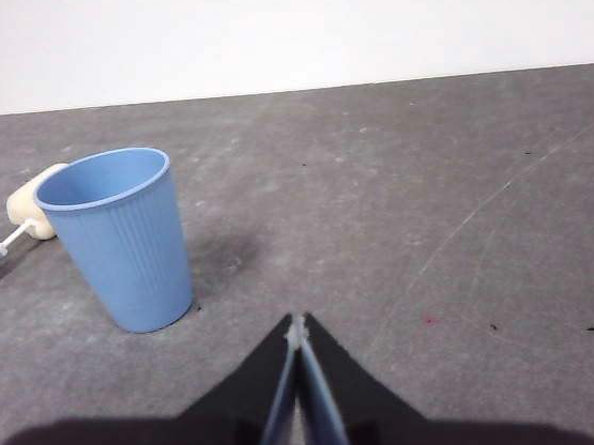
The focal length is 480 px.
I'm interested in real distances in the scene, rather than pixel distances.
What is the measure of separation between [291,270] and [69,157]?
0.434 metres

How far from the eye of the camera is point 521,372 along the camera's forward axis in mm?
255

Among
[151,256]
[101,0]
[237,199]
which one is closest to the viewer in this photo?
[151,256]

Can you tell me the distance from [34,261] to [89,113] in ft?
1.526

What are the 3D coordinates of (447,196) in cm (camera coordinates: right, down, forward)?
(13.2, -2.3, 42.1)

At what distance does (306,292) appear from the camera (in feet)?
1.107

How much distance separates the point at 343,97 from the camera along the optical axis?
2.292 feet

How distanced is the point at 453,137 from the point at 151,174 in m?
0.346

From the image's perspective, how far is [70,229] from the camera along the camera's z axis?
0.252 m

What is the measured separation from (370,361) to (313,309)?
0.059m

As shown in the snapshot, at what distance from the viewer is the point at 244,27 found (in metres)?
0.732

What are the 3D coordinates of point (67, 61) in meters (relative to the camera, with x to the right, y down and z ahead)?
(-0.383, -0.270, 0.819)

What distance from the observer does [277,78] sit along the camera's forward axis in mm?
765

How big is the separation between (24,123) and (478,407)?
2.818ft

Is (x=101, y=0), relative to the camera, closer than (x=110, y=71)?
Yes

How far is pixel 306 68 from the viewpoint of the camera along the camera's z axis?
0.747 metres

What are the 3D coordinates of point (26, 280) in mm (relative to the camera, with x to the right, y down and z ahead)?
(-225, 49, 404)

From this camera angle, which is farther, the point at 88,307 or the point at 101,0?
the point at 101,0

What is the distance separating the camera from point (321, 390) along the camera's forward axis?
0.091 m

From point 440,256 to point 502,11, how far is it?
0.462 m

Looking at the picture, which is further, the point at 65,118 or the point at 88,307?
the point at 65,118

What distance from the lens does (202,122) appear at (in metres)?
0.699

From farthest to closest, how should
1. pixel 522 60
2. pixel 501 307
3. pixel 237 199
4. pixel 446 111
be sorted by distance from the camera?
pixel 522 60
pixel 446 111
pixel 237 199
pixel 501 307
